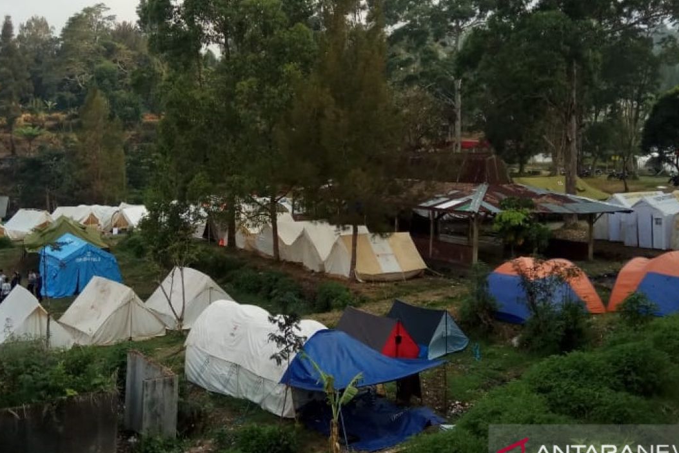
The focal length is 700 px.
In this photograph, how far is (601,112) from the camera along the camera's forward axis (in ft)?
182

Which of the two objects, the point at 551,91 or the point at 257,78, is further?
the point at 551,91

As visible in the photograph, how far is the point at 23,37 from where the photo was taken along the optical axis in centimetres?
7650

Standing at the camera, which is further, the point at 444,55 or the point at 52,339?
the point at 444,55

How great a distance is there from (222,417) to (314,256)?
1185 centimetres

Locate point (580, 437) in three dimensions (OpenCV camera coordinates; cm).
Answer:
(235, 206, 688)

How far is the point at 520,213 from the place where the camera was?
19.7m

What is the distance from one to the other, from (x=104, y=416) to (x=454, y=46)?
129 feet

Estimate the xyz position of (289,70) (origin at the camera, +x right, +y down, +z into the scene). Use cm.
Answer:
(-148, -459, 2071)

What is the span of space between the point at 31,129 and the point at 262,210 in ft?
141

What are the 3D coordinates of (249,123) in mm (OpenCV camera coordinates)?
(-2762, -3146, 21564)

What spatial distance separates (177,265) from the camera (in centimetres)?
1798

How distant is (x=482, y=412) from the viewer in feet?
26.3

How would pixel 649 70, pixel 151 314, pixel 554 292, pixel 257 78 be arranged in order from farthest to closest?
1. pixel 649 70
2. pixel 257 78
3. pixel 151 314
4. pixel 554 292

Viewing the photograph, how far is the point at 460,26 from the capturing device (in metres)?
41.2

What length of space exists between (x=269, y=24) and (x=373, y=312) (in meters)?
10.6

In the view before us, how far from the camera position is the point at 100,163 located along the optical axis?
1774 inches

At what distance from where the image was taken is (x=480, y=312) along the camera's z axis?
14929mm

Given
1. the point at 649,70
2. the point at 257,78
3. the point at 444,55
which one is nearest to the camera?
the point at 257,78

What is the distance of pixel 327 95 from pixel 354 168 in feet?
6.69

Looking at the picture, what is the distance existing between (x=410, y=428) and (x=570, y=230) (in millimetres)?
20058

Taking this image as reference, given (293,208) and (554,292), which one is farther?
(293,208)

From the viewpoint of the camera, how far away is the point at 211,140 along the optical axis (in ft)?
76.0
